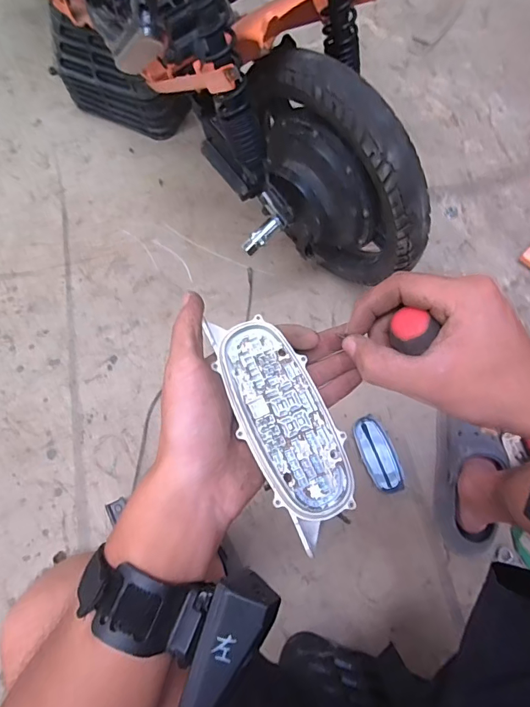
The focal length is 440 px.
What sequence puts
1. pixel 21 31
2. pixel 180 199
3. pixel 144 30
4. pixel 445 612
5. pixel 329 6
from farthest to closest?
pixel 21 31 > pixel 180 199 > pixel 445 612 > pixel 329 6 > pixel 144 30

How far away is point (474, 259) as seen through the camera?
86.5cm

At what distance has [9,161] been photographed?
0.991m

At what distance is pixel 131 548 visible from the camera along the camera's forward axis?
0.235 meters

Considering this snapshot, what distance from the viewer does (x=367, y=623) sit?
666 millimetres

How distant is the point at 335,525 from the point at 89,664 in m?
0.549

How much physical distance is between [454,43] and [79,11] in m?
0.861

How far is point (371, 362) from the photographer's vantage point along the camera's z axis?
0.818ft

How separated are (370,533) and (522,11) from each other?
1.312m

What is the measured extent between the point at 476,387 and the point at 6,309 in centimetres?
89.0

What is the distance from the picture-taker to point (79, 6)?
30.31 inches

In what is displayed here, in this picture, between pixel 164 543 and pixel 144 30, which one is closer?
pixel 164 543

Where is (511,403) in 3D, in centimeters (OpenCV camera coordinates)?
(13.2, 2.7, 23.6)

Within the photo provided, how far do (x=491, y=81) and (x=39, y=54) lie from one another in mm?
1099

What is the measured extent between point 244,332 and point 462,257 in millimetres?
733

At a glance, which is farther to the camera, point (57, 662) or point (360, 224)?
point (360, 224)

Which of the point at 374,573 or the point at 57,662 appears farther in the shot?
the point at 374,573

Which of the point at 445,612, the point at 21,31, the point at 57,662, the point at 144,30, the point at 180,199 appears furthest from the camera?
the point at 21,31

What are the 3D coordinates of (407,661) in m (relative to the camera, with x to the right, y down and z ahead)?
(0.209, 0.452, 0.645)

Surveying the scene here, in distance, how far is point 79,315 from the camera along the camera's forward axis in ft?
2.808

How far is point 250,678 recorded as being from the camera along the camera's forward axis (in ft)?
1.242

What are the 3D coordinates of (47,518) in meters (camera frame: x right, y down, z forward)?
(-0.362, 0.274, 0.730)

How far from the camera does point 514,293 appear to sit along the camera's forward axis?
0.852 metres
